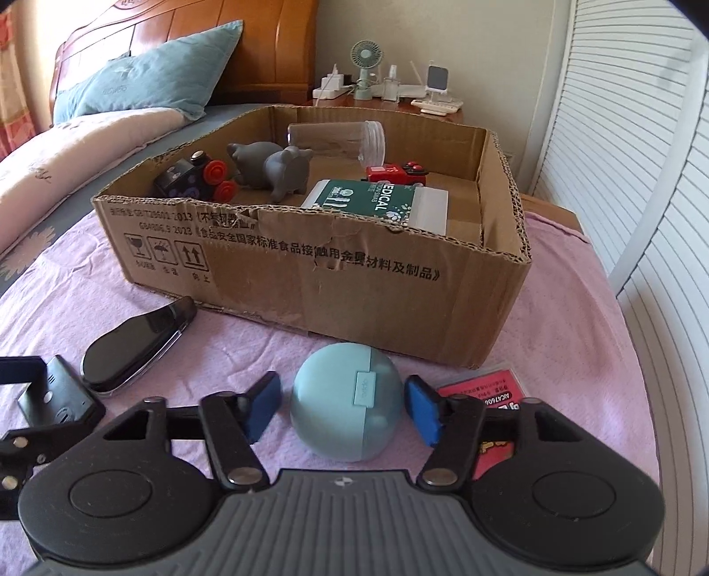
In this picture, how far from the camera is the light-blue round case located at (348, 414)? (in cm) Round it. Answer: I'd estimate 12 cm.
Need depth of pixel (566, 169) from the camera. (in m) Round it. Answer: About 0.75 m from the camera.
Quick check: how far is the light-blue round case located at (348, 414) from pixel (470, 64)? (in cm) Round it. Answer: approx 122 cm
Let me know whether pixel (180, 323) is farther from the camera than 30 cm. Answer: No.
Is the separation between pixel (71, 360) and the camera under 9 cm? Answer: No.
